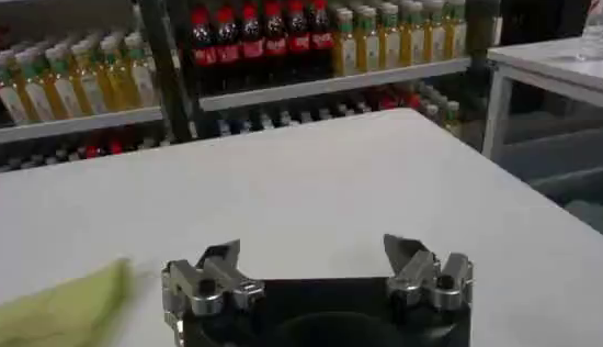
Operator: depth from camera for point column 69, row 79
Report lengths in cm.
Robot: 104.3 centimeters
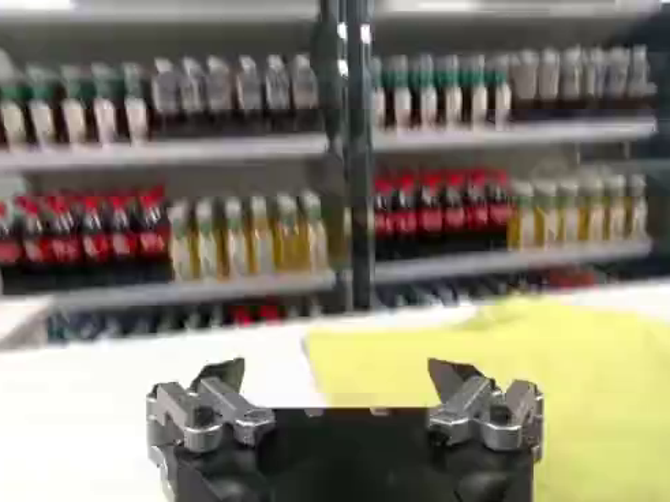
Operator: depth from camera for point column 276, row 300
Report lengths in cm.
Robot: 140.3 centimeters
